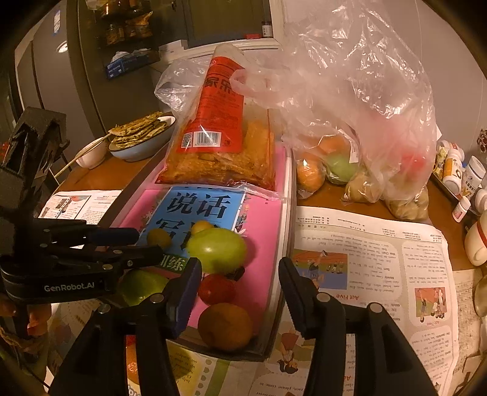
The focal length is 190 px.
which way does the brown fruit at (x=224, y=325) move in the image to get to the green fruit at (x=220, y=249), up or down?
Up
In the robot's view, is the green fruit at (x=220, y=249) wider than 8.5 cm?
No
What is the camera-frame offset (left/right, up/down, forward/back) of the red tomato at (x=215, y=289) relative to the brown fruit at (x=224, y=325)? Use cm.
0.9 cm left, 1.2 cm up and 3.1 cm forward
